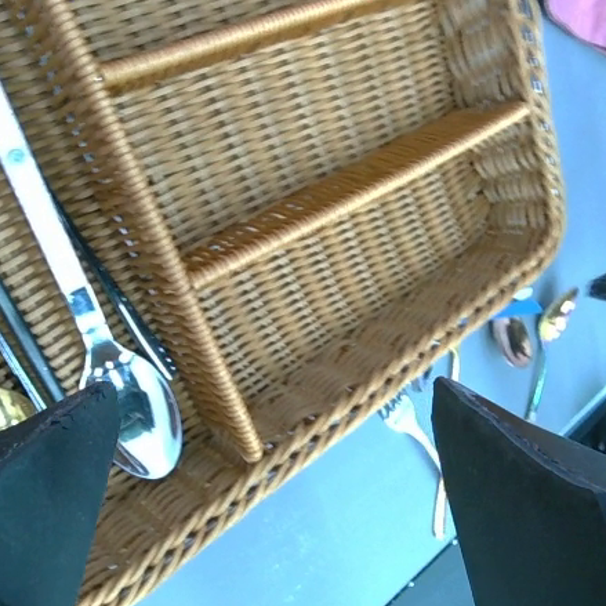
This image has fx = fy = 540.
Suppose the right side of the image were blacked out. Would the silver spoon located at (149, 436) be hidden?

No.

Starting at the middle of the photo, does the path to the silver spoon located at (149, 436) head away from or towards the left border?

Towards.

